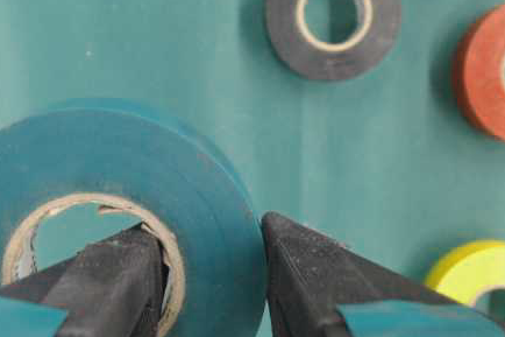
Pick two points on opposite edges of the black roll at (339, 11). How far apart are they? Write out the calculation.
Real size: about 6.6 cm
Opposite edges: (265, 11), (399, 11)
Size in the image = 399 - 265 = 134 px
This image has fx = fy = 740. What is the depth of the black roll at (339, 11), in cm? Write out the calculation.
Distance = focal length * real size / size in the image = 740 * 6.6 / 134 = 36.4 cm
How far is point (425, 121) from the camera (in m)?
0.390
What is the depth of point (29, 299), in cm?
10.7
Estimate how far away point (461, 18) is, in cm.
38.2
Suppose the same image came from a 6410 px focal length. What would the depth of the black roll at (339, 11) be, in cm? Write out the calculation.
Distance = focal length * real size / size in the image = 6410 * 6.6 / 134 = 315.7 cm
